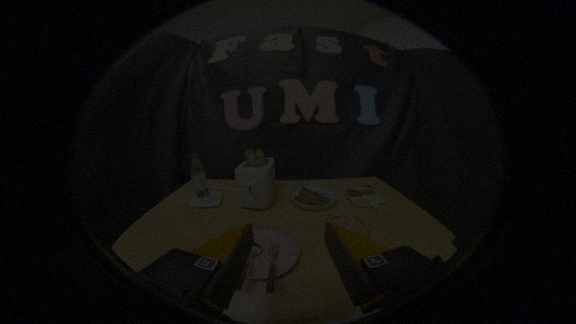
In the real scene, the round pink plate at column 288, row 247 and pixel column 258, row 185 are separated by 252 millimetres, point to point.
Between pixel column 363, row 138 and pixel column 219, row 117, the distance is 904 millimetres.
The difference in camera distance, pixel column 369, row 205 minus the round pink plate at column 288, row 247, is 196 millimetres.
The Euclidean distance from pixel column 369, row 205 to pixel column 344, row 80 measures 812 millimetres.
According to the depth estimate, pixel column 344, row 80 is 710 millimetres from the camera.
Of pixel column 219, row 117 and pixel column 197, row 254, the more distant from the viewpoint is pixel column 219, row 117.
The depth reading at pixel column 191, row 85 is 699 millimetres.
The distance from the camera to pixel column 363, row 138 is 817 millimetres.
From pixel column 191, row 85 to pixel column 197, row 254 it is 1172 millimetres.
